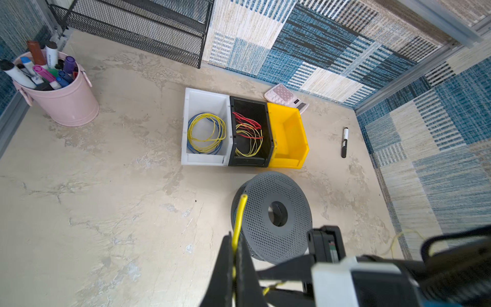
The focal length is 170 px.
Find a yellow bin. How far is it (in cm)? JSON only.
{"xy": [290, 150], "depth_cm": 58.0}
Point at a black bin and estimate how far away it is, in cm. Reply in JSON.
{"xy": [253, 109], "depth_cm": 53.1}
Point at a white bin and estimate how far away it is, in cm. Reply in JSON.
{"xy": [202, 101], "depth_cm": 48.2}
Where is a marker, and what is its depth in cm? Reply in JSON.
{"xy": [345, 131], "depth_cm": 72.5}
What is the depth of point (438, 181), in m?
0.581
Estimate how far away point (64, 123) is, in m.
0.384
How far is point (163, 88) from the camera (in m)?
0.515
